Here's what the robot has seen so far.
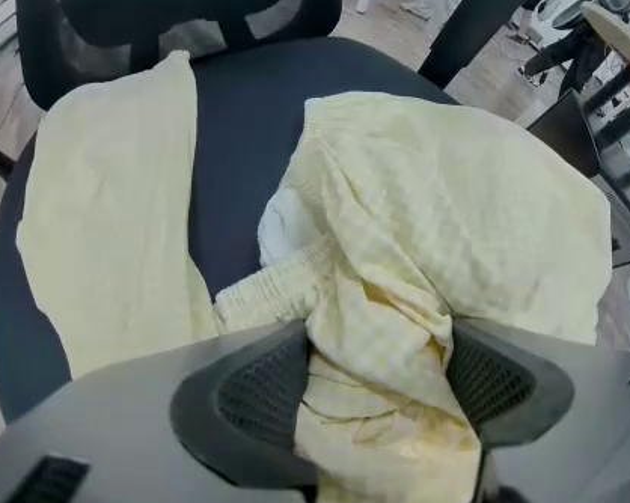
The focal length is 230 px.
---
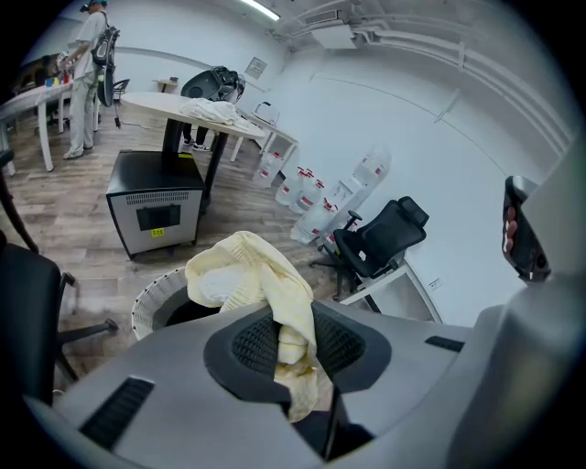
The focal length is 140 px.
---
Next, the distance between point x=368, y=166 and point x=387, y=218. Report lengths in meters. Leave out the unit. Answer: 0.655
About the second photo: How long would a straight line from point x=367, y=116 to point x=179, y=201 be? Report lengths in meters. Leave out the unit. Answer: 2.615
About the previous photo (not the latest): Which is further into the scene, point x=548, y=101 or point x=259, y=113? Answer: point x=548, y=101
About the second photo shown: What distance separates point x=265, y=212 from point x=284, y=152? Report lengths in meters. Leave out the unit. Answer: 1.988
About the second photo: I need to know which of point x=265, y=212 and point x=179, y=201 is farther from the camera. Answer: point x=265, y=212
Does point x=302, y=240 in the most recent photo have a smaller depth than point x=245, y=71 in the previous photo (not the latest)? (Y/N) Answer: N
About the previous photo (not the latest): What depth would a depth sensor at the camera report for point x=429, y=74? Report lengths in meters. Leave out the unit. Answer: 0.233
